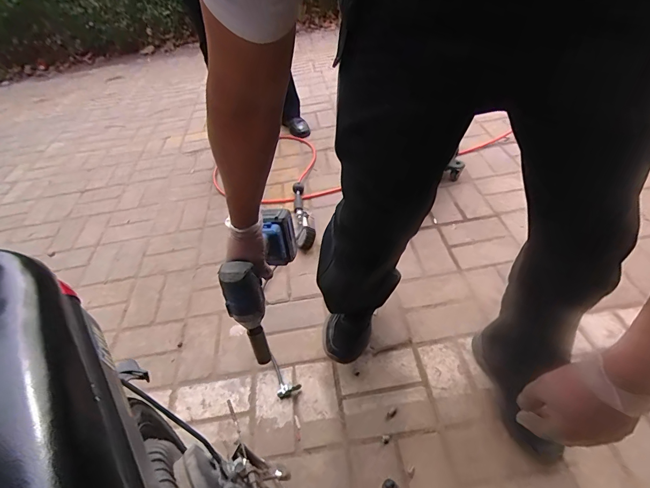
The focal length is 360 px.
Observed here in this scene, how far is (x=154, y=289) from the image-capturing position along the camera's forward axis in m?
1.090

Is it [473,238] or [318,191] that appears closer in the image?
[473,238]

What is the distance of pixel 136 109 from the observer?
1.996 m

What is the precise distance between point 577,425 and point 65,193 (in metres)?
1.731

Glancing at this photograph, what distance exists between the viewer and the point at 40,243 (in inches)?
50.03

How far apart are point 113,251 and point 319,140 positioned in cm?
91.5

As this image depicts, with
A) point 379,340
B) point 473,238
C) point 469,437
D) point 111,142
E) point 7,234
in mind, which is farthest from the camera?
point 111,142

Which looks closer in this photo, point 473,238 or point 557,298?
point 557,298

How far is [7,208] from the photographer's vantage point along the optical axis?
1400 mm

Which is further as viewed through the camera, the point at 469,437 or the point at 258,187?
the point at 469,437

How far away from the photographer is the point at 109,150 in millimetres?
1663

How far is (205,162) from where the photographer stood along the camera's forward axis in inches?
61.06

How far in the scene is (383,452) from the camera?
72.5cm

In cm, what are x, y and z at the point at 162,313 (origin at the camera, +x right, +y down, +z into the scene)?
(-46.0, 19.8, 102.7)

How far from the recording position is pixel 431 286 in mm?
1003

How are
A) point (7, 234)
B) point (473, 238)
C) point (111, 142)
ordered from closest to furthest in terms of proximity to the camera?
1. point (473, 238)
2. point (7, 234)
3. point (111, 142)

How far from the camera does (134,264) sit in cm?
117.4

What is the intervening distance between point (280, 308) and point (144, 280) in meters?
0.448

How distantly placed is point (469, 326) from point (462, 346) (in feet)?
0.220

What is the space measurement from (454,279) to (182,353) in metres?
0.756

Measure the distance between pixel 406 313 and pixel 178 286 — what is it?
67.0cm

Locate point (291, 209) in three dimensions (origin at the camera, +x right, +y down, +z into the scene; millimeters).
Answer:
(-119, -125, 1304)

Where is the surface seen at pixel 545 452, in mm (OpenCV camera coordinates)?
(422, 400, 694)
